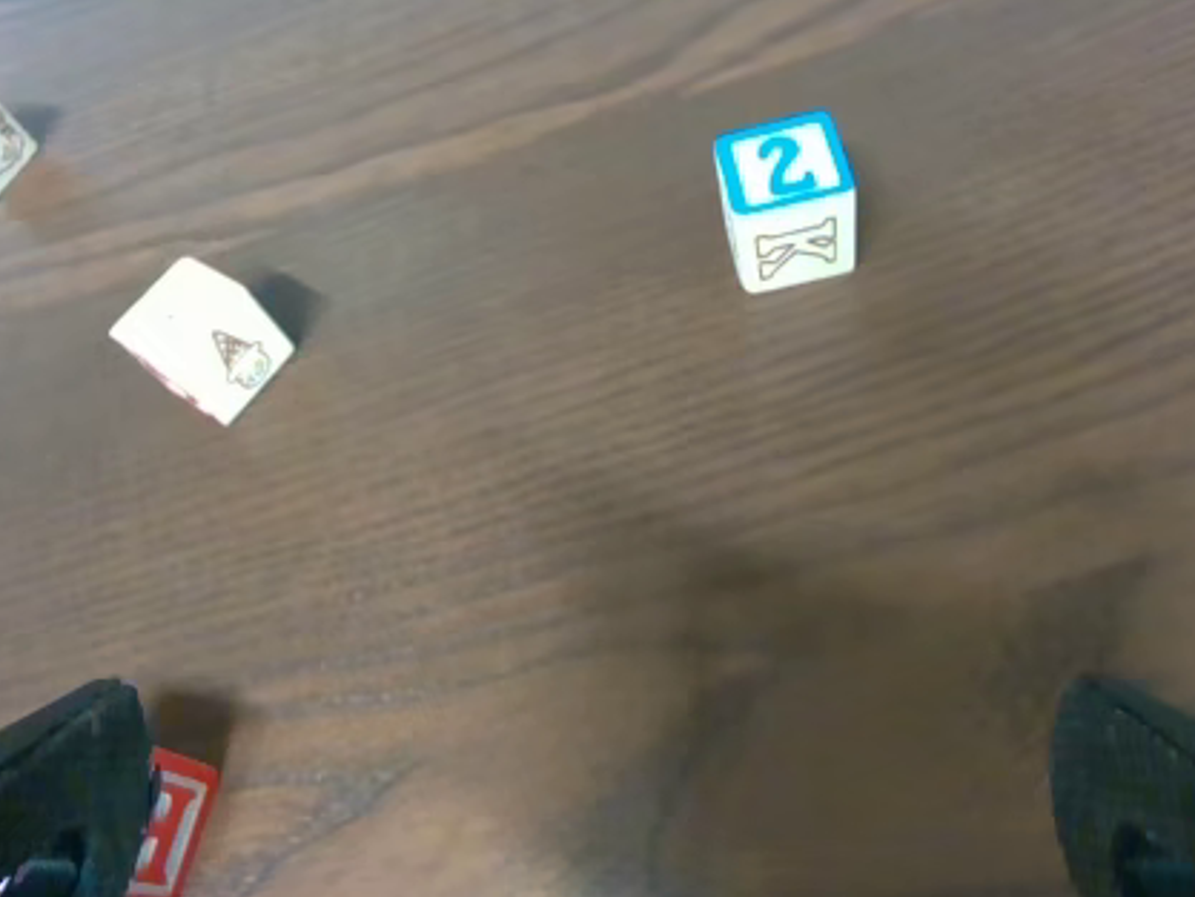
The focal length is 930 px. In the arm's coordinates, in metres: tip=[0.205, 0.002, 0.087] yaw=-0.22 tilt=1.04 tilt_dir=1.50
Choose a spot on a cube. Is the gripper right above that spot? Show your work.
Cube: pixel (783, 170)
Spot straight below the gripper: (716, 882)
Gap right in the image ≈ 0.030 m
Gap up in the image ≈ 0.149 m
Image right, in the arm's axes = (cos(yaw), sin(yaw)) = (cos(-0.22), sin(-0.22)) = (0.976, -0.218)
Image up, in the arm's axes = (-sin(yaw), cos(yaw)) = (0.218, 0.976)
Move = gap right × image right + gap up × image up = 0.030 × (0.976, -0.218) + 0.149 × (0.218, 0.976) = (0.062, 0.139) m
New position = tip + move = (0.205, 0.002) + (0.062, 0.139) = (0.267, 0.141) m
Length of the move = √(0.062² + 0.139²) = 0.152 m
Lined up (within 0.02 m)? 0.152 ≥ 0.02, so no
